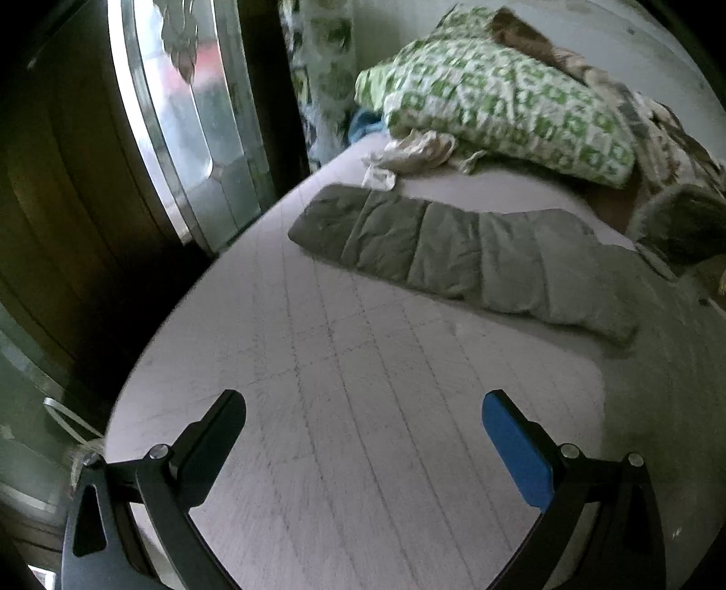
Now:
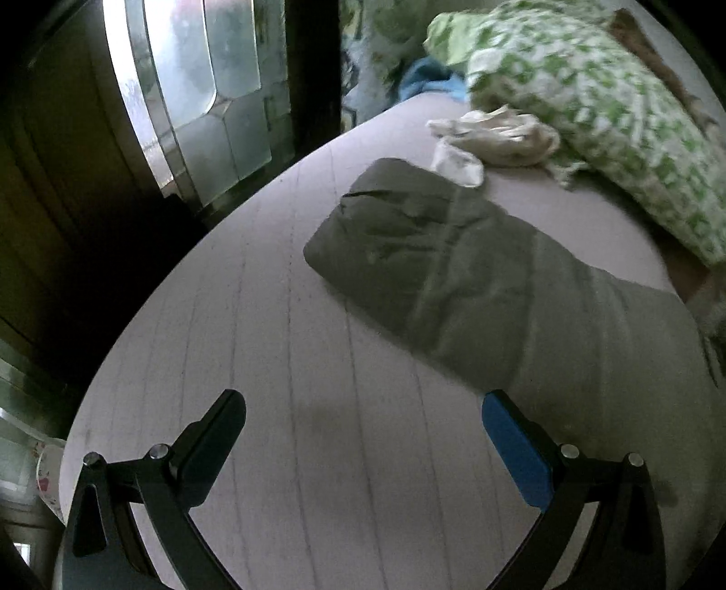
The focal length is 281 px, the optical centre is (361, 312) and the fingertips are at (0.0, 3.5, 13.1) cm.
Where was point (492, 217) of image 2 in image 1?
[393, 199]
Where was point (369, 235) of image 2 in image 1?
[319, 219]
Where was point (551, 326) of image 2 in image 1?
[434, 242]
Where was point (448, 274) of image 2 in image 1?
[362, 229]
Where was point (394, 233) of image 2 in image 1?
[332, 216]
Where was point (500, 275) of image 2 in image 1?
[395, 225]
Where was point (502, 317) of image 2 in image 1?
[396, 241]
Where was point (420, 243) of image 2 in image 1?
[348, 218]
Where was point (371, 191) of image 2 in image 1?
[320, 201]
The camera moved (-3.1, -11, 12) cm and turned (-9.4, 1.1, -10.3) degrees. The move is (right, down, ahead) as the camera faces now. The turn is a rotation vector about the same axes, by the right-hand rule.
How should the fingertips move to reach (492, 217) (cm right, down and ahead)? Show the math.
Same point in image 1: (393, 199)
Lens distortion: too large to triangulate
Depth ≈ 17.2 cm
Right of the camera ≈ 9.2 cm
Down from the camera ≈ -6.6 cm
From the fingertips = (right, down, depth) - fingertips = (9.2, -6.6, 17.2) - (0.0, 3.5, 13.1) = (9.2, -10.1, 4.1) cm
Is that point where the fingertips would close? no
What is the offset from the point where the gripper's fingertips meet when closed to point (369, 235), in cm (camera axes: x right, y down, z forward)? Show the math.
Same point in image 1: (319, 219)
Lens distortion: too large to triangulate
Depth ≈ 14.4 cm
Right of the camera = (x - centre x) * depth / focal length = (369 - 361) * 14.4 / 281 = 0.4 cm
Down from the camera = (y - centre y) * depth / focal length = (235 - 312) * 14.4 / 281 = -3.9 cm
From the fingertips = (right, down, depth) - fingertips = (0.4, -3.9, 14.4) - (0.0, 3.5, 13.1) = (0.4, -7.4, 1.3) cm
Is that point where the fingertips would close? no
